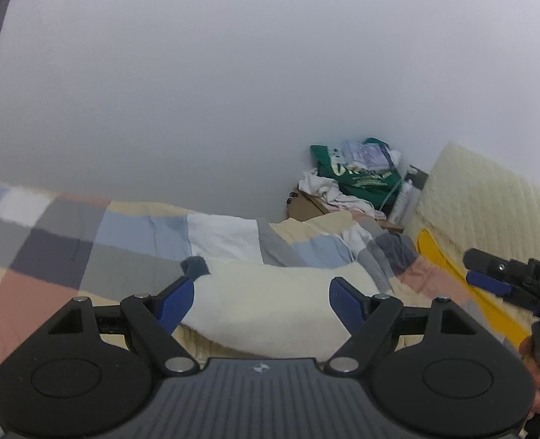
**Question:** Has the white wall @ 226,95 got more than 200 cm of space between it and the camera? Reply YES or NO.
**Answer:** NO

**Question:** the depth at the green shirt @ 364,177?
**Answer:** 144.2 cm

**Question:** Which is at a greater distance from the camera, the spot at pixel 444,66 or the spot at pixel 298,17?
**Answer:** the spot at pixel 444,66

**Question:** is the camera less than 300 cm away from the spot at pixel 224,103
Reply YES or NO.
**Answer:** YES

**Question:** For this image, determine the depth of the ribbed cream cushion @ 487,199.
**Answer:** 93.6 cm

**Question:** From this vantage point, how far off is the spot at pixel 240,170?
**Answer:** 137.4 cm

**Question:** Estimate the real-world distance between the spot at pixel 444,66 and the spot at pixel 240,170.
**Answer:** 134.3 cm

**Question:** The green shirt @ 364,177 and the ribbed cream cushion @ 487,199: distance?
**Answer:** 68.0 cm

